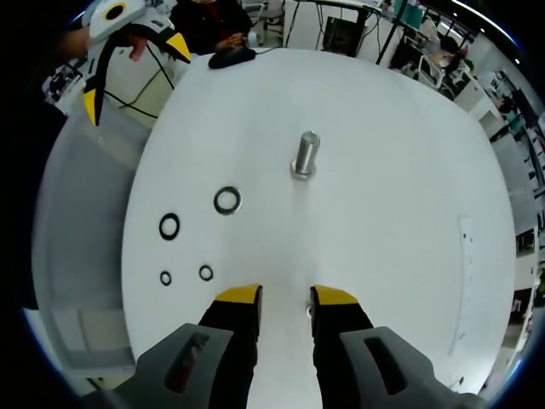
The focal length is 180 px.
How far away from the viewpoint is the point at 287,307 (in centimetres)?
17.8

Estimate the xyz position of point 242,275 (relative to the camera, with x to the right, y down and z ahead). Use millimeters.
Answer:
(-40, 74, 187)

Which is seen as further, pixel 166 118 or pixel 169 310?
pixel 166 118

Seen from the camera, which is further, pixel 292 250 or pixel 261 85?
pixel 261 85

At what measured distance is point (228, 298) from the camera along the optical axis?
0.086m

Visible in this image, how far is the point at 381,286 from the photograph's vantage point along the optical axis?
0.184m

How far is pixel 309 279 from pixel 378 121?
28.4 cm

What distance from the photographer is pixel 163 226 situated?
199 mm

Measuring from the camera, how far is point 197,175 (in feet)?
0.720

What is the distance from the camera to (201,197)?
0.692ft

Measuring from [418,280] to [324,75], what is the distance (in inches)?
16.06

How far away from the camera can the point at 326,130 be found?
24.6 centimetres

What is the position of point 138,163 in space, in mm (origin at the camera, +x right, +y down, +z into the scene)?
(-240, -78, 234)

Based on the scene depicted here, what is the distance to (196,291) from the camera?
7.03 inches

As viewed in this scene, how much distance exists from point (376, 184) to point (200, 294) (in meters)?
0.265

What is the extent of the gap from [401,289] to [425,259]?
62 millimetres

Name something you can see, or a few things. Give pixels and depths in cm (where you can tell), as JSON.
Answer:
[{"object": "small upright bolt", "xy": [308, 312]}, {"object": "large upright bolt", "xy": [303, 155], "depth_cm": 17.9}]

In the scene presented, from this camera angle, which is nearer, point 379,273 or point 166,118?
point 379,273
